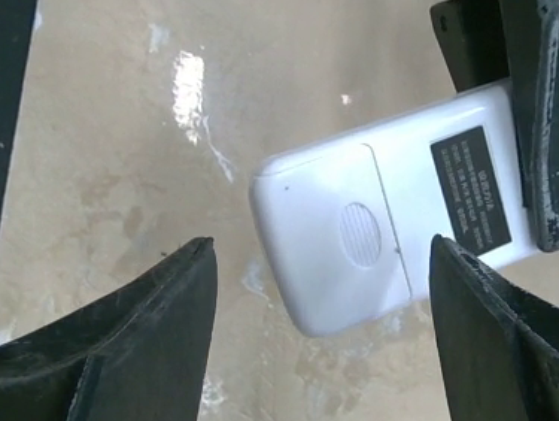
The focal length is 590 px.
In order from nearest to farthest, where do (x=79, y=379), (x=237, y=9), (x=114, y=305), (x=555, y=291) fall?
(x=79, y=379), (x=114, y=305), (x=237, y=9), (x=555, y=291)

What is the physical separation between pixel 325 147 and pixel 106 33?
247 mm

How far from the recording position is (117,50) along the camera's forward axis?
0.358 metres

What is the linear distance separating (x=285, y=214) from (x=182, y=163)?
0.212 metres

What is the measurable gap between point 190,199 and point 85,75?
9.4cm

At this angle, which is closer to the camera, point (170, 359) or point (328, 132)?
point (170, 359)

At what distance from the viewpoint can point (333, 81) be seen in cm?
41.0

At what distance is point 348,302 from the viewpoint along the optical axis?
6.55 inches

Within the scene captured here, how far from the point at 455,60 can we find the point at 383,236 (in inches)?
2.67

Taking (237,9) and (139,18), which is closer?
(139,18)

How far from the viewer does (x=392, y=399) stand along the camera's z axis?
0.377 m

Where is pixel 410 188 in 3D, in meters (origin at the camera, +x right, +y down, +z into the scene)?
(0.037, -0.006, 0.161)

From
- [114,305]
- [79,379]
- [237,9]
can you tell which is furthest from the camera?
[237,9]

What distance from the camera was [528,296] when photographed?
0.100 metres

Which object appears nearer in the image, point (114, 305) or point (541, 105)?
point (114, 305)

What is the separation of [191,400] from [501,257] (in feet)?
0.328

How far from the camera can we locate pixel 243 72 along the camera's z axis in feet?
1.264

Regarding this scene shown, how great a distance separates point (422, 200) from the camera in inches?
6.41

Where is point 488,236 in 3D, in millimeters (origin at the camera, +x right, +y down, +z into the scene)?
(62, 8, 169)

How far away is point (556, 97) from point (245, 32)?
0.272 meters

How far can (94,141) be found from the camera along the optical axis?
1.122ft

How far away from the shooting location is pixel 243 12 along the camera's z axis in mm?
394

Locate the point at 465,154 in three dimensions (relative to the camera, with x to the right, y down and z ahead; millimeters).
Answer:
(53, -16, 162)
